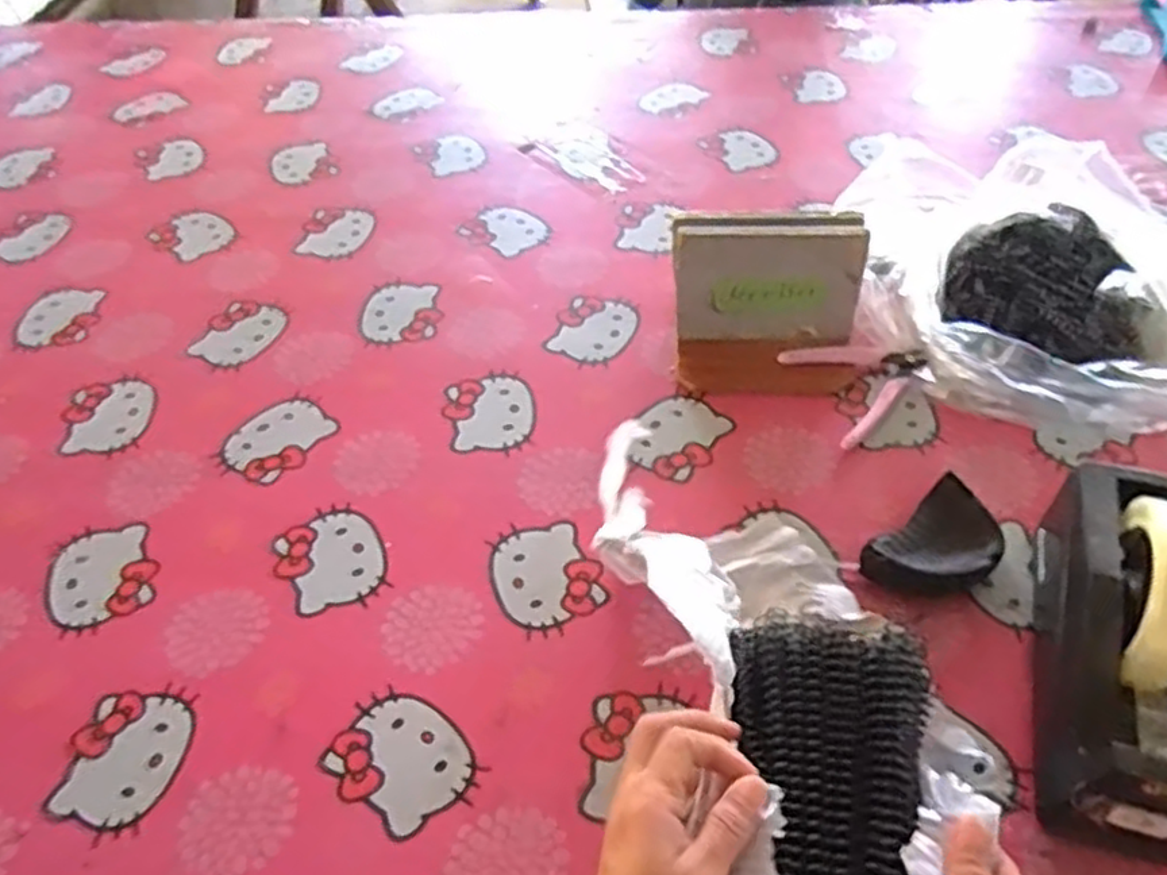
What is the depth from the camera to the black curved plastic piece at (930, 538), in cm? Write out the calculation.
Edges: (866, 579), (970, 488)
Physical span across the view ≈ 9.5 cm
Span in pixels = √((970 − 866)² + (579 − 488)²) = 138 px
Focal length ≈ 850 px
Distance from the camera = focal length × physical span ÷ span in pixels = 850 × 9.5 ÷ 138 = 58.5 cm
